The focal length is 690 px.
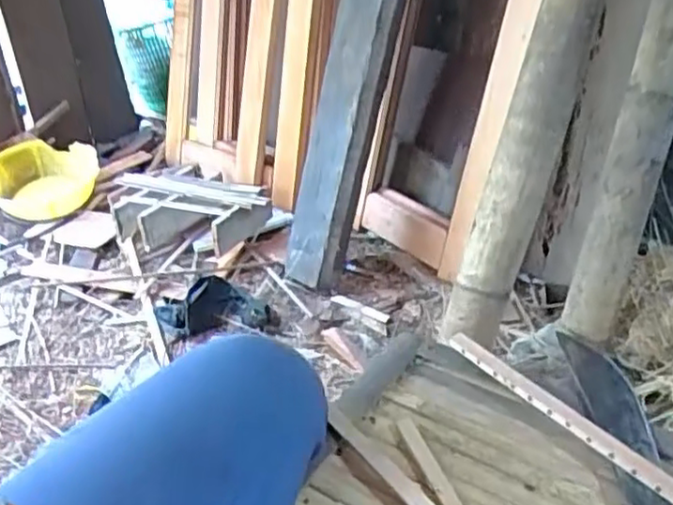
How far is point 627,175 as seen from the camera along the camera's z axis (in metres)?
1.12

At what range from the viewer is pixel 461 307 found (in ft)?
3.52

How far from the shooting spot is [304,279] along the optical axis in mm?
1383

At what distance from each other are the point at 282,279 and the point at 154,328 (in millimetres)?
284

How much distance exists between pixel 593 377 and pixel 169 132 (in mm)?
1651

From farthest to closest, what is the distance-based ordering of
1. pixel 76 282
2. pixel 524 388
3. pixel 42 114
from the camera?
pixel 42 114 > pixel 76 282 > pixel 524 388

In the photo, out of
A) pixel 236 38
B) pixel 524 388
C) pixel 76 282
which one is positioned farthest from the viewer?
pixel 236 38

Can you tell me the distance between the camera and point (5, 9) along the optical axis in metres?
1.78

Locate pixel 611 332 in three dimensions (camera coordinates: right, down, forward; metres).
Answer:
(0.449, 0.131, 1.167)

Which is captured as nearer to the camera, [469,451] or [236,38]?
[469,451]

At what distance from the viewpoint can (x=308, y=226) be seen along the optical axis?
1.38 meters

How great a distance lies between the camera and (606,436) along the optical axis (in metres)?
0.53

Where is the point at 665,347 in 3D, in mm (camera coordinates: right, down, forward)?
(506, 147, 1103)

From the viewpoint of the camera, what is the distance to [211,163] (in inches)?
70.78

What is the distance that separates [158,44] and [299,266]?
0.97m

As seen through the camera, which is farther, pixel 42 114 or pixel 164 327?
pixel 42 114

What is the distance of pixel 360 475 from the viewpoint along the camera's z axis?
54.4 cm

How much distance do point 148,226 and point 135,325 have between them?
282 millimetres

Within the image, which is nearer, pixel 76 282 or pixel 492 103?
pixel 492 103

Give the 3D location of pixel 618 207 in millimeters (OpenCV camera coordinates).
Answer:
(455, -72, 1154)

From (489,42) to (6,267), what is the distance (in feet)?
3.69

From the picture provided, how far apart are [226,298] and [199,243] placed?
0.850 ft

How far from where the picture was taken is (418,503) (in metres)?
0.50
